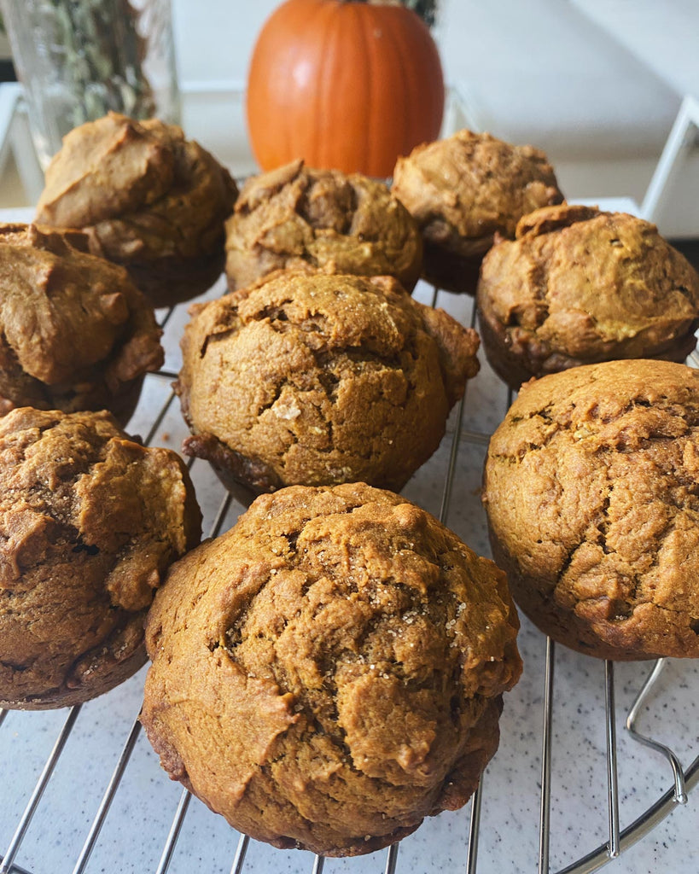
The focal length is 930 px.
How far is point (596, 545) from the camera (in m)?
0.215
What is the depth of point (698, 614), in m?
0.205
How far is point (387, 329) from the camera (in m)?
0.240
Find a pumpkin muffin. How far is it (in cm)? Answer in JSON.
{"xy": [330, 669], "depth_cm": 18.7}
